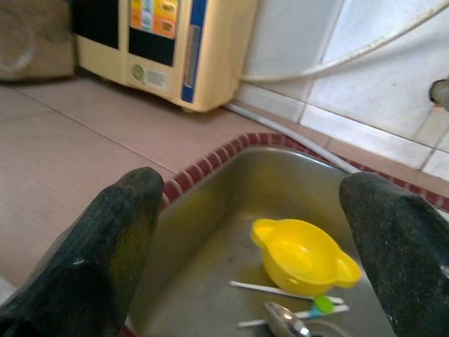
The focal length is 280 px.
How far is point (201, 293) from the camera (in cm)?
33.7
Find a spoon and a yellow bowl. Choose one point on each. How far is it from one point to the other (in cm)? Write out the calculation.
Spoon: at (284, 324), depth ≈ 31.2 cm
Yellow bowl: at (302, 256), depth ≈ 37.0 cm
Difference in the image plane ≈ 6.7 cm
Depth difference = 37.0 - 31.2 = 5.8 cm
Total distance = √(difference in the image plane² + depth difference²) = √(6.7² + 5.8²) = 8.9 cm
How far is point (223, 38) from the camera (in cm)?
32.5
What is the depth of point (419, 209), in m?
0.067
